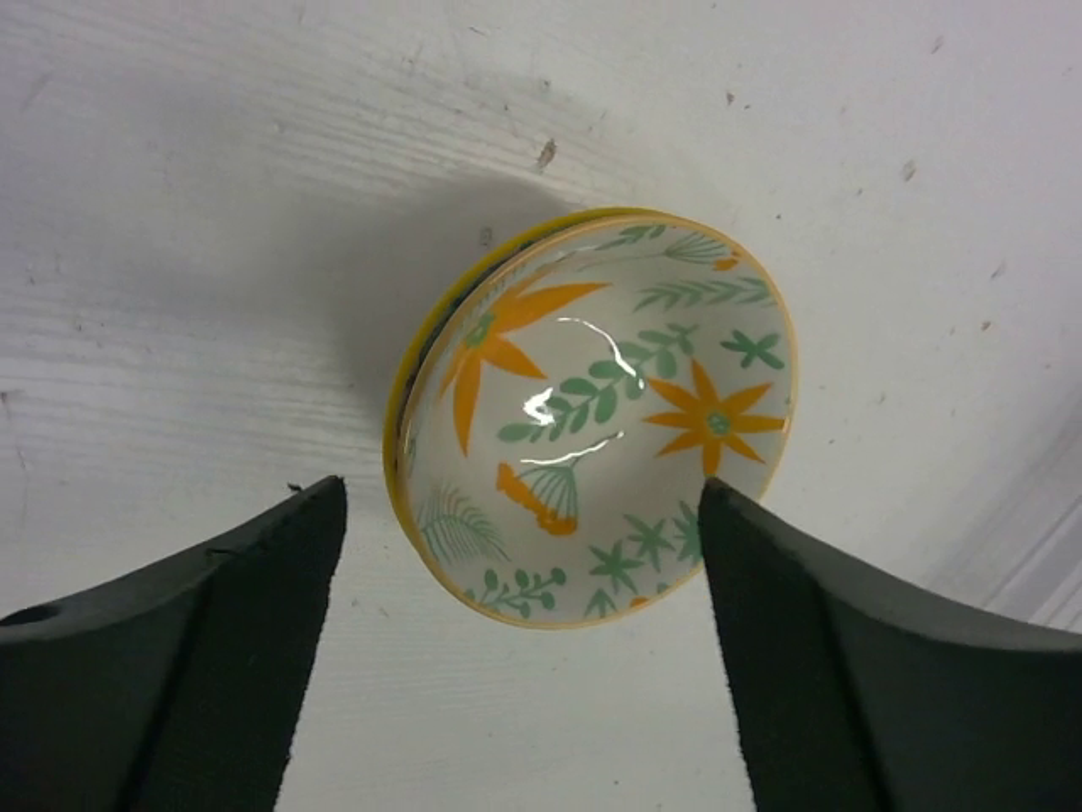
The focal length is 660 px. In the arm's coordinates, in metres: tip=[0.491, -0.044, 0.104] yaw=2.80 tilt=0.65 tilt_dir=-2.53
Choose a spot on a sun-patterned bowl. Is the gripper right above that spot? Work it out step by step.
Sun-patterned bowl: pixel (606, 364)
Going straight down, the gripper lands at: (444, 435)
Gap right in the picture ≈ 0.059 m
Gap up in the picture ≈ 0.014 m
Picture right, in the arm's axes = (cos(yaw), sin(yaw)) = (cos(2.80), sin(2.80)) = (-0.942, 0.335)
Picture up, in the arm's axes = (-sin(yaw), cos(yaw)) = (-0.335, -0.942)
Move = gap right · picture right + gap up · picture up = 0.059 · (-0.942, 0.335) + 0.014 · (-0.335, -0.942) = (-0.060, 0.007) m
Target = tip + move = (0.491, -0.044) + (-0.060, 0.007) = (0.431, -0.037) m
Length of the move = √((-0.060)² + 0.007²) = 0.060 m
Lined up (within 0.02 m)? 0.060 ≥ 0.02, so no
